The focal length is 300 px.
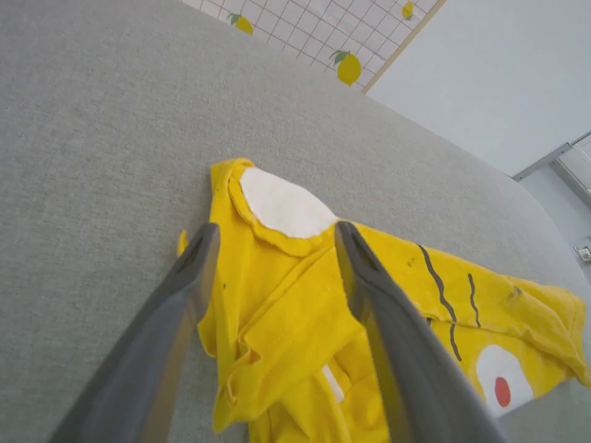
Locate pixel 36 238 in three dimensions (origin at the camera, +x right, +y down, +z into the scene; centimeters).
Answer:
(-13.0, 0.9, 13.7)

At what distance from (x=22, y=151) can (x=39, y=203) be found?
36 mm

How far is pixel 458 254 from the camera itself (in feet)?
1.092

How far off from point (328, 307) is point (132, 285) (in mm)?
105

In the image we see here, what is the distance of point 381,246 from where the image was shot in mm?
246

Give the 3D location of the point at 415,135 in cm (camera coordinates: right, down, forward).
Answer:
(17.9, -12.9, 46.1)

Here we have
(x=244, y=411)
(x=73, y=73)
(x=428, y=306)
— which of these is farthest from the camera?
(x=428, y=306)

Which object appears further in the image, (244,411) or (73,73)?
(73,73)

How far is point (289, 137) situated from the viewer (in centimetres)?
27.5

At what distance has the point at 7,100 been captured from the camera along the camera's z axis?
0.158 m

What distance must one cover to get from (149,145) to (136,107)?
0.116 feet

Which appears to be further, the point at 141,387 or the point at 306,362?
the point at 306,362

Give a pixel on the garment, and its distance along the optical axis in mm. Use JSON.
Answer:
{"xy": [279, 308], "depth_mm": 148}

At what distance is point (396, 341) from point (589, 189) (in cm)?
370.0

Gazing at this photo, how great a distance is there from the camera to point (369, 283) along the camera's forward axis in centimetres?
8.3

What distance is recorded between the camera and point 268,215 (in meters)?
0.181

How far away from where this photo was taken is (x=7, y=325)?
11.8 centimetres

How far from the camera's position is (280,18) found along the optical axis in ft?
2.564
